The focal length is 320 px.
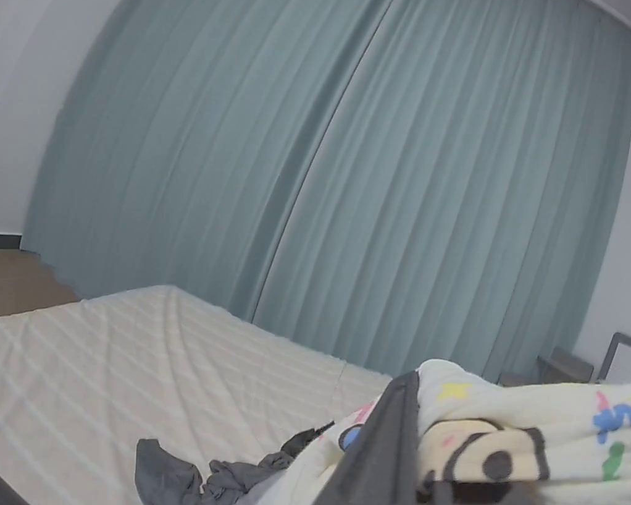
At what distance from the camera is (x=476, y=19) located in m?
1.332

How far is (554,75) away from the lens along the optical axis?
4.188 ft

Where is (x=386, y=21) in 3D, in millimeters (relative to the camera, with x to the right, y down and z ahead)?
(302, -1219, 1413)

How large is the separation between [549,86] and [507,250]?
986 mm

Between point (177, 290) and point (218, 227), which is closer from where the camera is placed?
point (177, 290)

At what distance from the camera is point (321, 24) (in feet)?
4.823

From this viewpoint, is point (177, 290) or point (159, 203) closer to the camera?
point (177, 290)

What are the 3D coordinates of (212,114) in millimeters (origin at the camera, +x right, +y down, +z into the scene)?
(-559, -680, 1588)

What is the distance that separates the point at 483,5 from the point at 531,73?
19.98 inches

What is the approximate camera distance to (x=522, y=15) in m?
1.279

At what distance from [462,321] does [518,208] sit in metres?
0.647

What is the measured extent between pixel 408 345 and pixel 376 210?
67.0 cm

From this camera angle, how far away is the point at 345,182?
58.82 inches

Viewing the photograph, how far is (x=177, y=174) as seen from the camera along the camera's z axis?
5.364 ft

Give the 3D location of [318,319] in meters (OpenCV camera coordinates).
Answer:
(0.009, 0.318, 1.547)

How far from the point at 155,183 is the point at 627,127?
274.9 centimetres

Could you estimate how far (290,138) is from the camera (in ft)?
5.008

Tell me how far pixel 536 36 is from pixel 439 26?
2.000ft

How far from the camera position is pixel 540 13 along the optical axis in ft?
4.124

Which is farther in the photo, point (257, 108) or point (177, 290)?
point (257, 108)

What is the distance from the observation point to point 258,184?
1.565 meters
